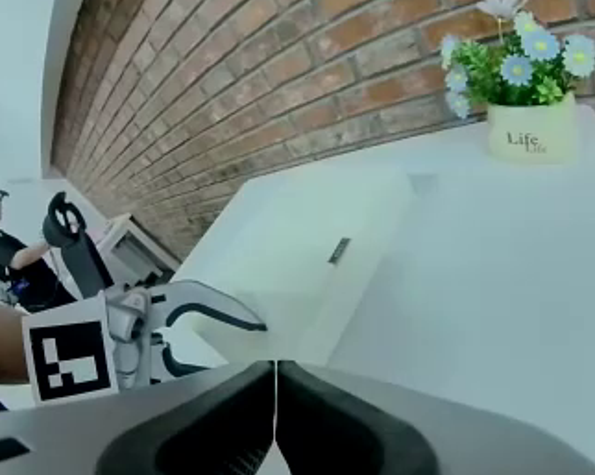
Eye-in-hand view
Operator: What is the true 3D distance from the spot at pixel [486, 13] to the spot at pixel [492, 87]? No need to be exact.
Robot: 6 inches
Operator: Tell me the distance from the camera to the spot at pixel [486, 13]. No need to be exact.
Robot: 12 inches
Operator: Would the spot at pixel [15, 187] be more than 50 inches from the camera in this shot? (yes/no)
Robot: yes
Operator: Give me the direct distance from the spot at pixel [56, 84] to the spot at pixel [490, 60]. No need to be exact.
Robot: 51 inches
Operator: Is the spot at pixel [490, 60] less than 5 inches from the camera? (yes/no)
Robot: no
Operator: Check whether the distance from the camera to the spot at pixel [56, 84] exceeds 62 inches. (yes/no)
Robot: no
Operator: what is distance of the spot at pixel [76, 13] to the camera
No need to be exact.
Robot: 20 inches
